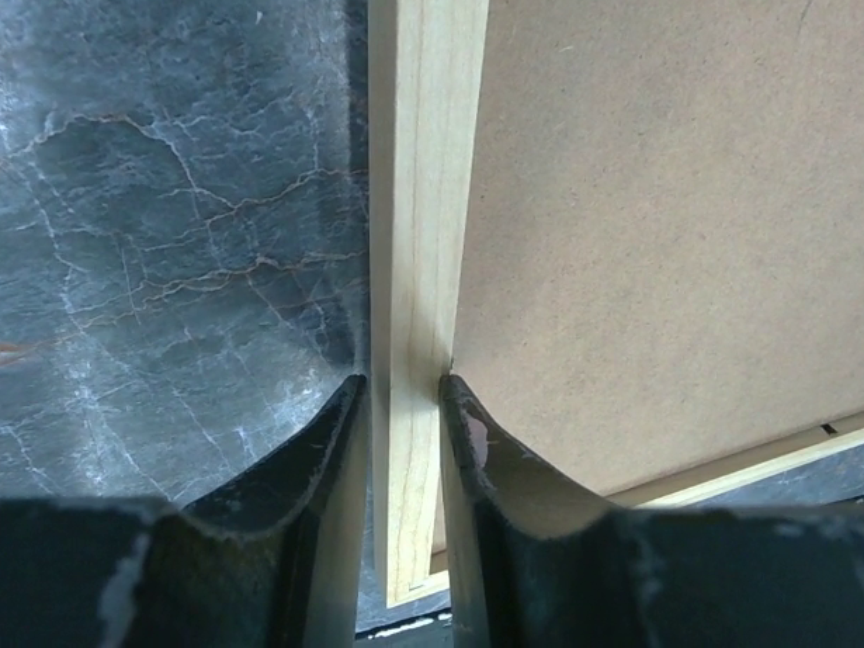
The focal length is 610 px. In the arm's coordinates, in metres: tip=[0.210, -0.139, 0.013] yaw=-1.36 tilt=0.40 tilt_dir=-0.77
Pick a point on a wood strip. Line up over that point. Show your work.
Wood strip: at (427, 7)
Where the gripper would land: (401, 388)
Offset right in the image ≈ 0.004 m
Offset up in the image ≈ 0.086 m
Image right, in the arm's axes = (cos(yaw), sin(yaw)) = (cos(-1.36), sin(-1.36)) = (0.209, -0.978)
Image up, in the arm's axes = (-sin(yaw), cos(yaw)) = (0.978, 0.209)
Move = offset right × image right + offset up × image up = 0.004 × (0.209, -0.978) + 0.086 × (0.978, 0.209) = (0.085, 0.014) m
Goal = tip + move = (0.210, -0.139) + (0.085, 0.014) = (0.295, -0.125) m
Distance to move = √(0.085² + 0.014²) = 0.086 m
Lined up to begin with (within 0.02 m)? 0.086 ≥ 0.02, so no
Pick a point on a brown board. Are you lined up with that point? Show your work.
Brown board: at (729, 257)
Where the gripper would land: (401, 388)
Offset right in the image ≈ 0.095 m
Offset up in the image ≈ 0.015 m
Image right, in the arm's axes = (cos(yaw), sin(yaw)) = (cos(-1.36), sin(-1.36)) = (0.209, -0.978)
Image up, in the arm's axes = (-sin(yaw), cos(yaw)) = (0.978, 0.209)
Move = offset right × image right + offset up × image up = 0.095 × (0.209, -0.978) + 0.015 × (0.978, 0.209) = (0.035, -0.090) m
Goal = tip + move = (0.210, -0.139) + (0.035, -0.090) = (0.245, -0.229) m
Distance to move = √(0.035² + (-0.090)²) = 0.097 m
Lined up (within 0.02 m)? 0.097 ≥ 0.02, so no
